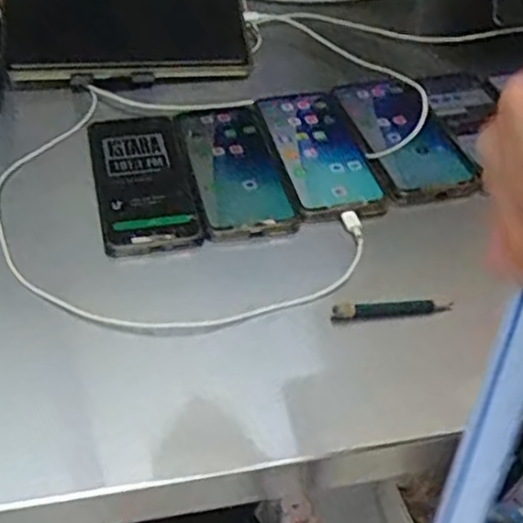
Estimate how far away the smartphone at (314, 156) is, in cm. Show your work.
Edge pixels: (305, 93), (361, 216)
Physical size parallel to the image plane ≈ 12.0 cm
Apparent size = √((361 − 305)² + (216 − 93)²) = 135 px
Focal length ≈ 690 px
Distance from the camera = focal length × physical size ÷ apparent size = 690 × 12.0 ÷ 135 = 61.3 cm
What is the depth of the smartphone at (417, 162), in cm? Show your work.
Edge pixels: (374, 80), (444, 200)
Physical size parallel to the image plane ≈ 12.7 cm
Apparent size = √((444 − 374)² + (200 − 80)²) = 139 px
Distance from the camera = focal length × physical size ÷ apparent size = 690 × 12.7 ÷ 139 = 63.0 cm
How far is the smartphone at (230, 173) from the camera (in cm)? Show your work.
Edge pixels: (218, 110), (258, 237)
Physical size parallel to the image plane ≈ 11.5 cm
Apparent size = √((258 − 218)² + (237 − 110)²) = 133 px
Distance from the camera = focal length × physical size ÷ apparent size = 690 × 11.5 ÷ 133 = 59.7 cm
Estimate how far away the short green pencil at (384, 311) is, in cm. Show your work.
Edge pixels: (331, 312), (452, 306)
Physical size parallel to the image plane ≈ 8.6 cm
Apparent size = √((452 − 331)² + (312 − 306)²) = 121 px
Distance from the camera = focal length × physical size ÷ apparent size = 690 × 8.6 ÷ 121 = 49.0 cm
